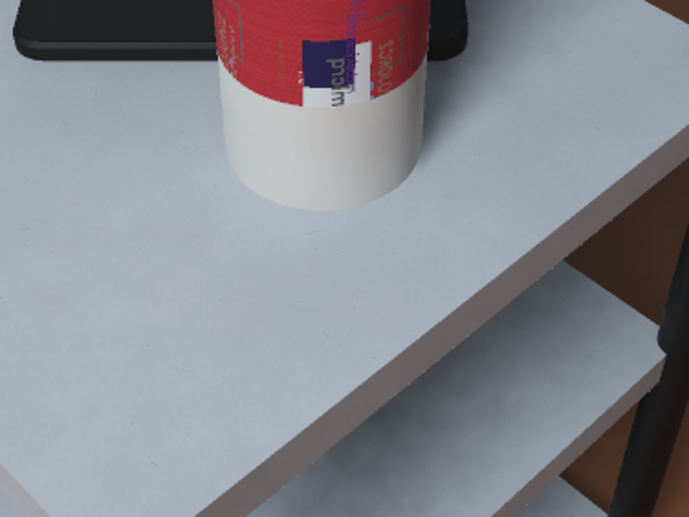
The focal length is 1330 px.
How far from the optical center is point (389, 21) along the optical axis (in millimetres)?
342

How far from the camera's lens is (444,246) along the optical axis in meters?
0.38

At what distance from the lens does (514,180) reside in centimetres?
39.5

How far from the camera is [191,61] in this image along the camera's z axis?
1.415 ft

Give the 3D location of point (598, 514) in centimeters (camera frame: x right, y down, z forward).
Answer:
(12.2, 12.3, 65.0)

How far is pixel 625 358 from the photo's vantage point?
53.2 cm

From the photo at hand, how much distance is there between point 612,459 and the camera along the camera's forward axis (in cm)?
69.2

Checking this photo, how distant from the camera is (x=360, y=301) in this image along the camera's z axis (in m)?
0.36

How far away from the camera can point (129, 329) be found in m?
0.36

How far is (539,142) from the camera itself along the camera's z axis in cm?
40.6
